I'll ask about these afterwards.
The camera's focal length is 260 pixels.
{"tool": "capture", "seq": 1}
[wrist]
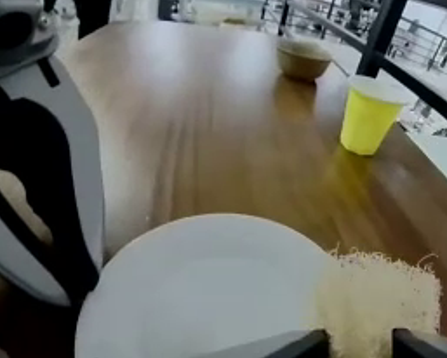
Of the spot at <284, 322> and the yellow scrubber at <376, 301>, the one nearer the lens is the yellow scrubber at <376, 301>.
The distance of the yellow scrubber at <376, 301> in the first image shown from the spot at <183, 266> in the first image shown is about 5 in.
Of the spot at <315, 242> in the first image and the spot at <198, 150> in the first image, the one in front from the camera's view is the spot at <315, 242> in the first image.
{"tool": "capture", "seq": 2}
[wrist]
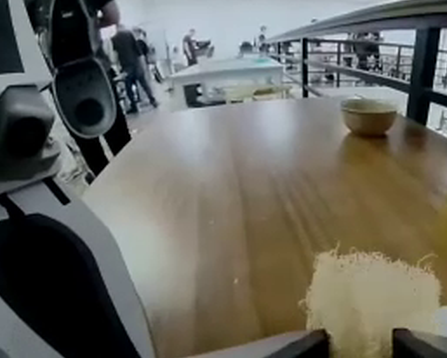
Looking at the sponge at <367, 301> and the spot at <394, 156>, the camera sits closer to the sponge at <367, 301>.
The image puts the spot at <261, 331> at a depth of 6 in.
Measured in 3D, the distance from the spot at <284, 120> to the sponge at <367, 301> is 20 in.
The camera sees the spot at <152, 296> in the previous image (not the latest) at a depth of 6 in.
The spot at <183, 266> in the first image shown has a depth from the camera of 7 in.
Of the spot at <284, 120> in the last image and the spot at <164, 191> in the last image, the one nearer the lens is the spot at <164, 191> in the last image.
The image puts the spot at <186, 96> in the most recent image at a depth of 81 in.
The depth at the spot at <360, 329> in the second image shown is 4 in.
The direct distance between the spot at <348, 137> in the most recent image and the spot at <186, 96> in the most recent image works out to 71 in.
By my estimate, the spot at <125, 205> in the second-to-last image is 9 in from the camera.
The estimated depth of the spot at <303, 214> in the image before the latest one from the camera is 9 in.
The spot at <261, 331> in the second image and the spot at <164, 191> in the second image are 10 in apart.
